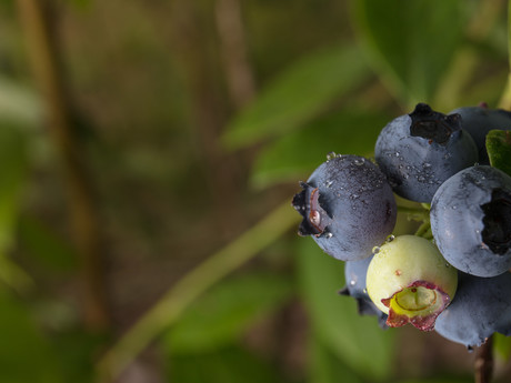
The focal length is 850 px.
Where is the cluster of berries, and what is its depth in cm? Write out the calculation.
Position in the image: (446, 237)
Opposite edges: (377, 141), (506, 334)
Span in the image = √((506 − 377)² + (334 − 141)²) = 232 px
True span ≈ 2.8 cm
Distance = focal length × true span / span in the image = 850 × 2.8 / 232 = 10.3 cm
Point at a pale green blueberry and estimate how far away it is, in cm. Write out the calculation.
Position in the image: (411, 282)
Opposite edges: (391, 241), (432, 328)
Span in the image = √((432 − 391)² + (328 − 241)²) = 96 px
True span ≈ 1.2 cm
Distance = focal length × true span / span in the image = 850 × 1.2 / 96 = 10.6 cm
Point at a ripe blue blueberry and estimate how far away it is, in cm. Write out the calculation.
Position in the image: (481, 221)
Opposite edges: (471, 167), (492, 275)
Span in the image = √((492 − 471)² + (275 − 167)²) = 110 px
True span ≈ 1.3 cm
Distance = focal length × true span / span in the image = 850 × 1.3 / 110 = 10.0 cm
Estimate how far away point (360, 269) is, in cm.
11.3
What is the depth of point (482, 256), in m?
0.098
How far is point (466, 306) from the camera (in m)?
0.108
